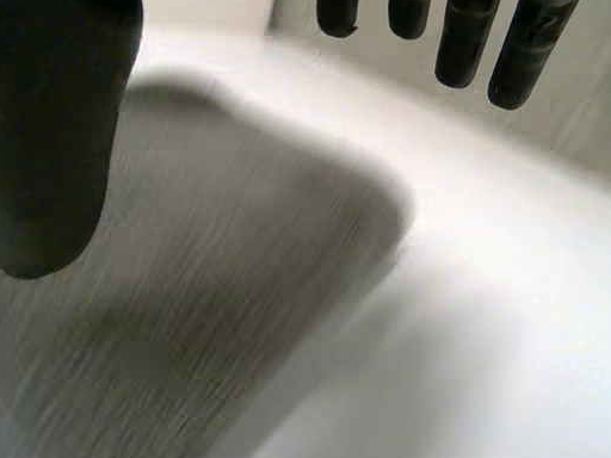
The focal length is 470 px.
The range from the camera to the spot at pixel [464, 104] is 0.655 meters.
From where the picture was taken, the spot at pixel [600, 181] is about 0.558 meters away.
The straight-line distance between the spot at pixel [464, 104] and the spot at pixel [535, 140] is 0.110 meters.
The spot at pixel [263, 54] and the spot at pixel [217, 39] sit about 0.088 meters from each other.
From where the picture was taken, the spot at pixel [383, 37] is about 0.720 meters away.
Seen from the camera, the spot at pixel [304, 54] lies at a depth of 0.836 meters.
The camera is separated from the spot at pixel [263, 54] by 0.773 meters.
